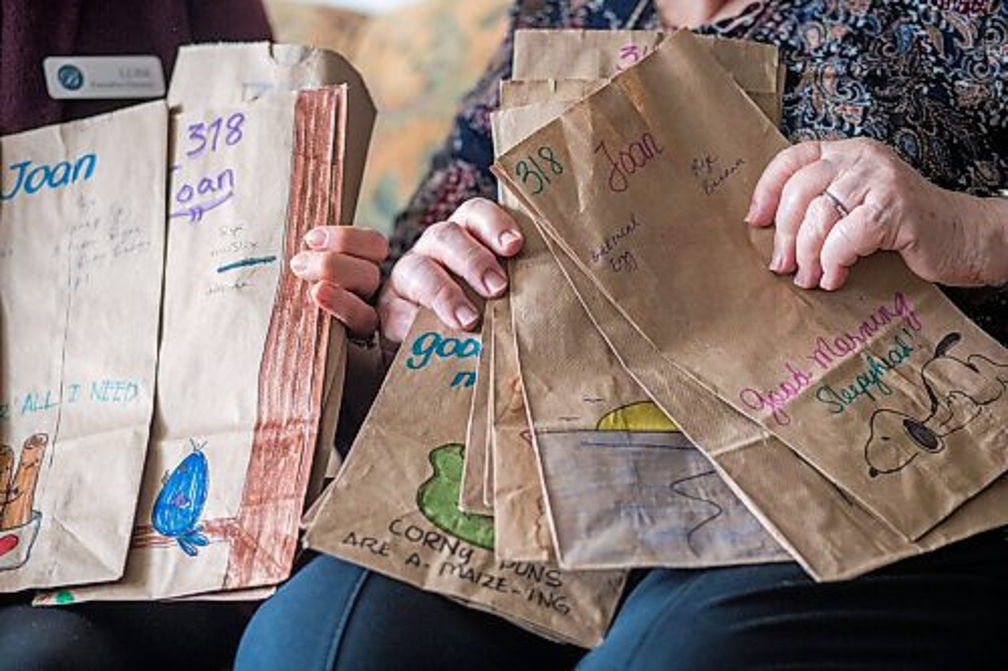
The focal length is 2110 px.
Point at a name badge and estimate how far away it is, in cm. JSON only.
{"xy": [103, 77], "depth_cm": 130.5}
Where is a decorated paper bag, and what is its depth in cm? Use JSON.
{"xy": [236, 351], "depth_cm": 114.3}
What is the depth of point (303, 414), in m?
1.12
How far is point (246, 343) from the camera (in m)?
1.14
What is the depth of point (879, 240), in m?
1.07
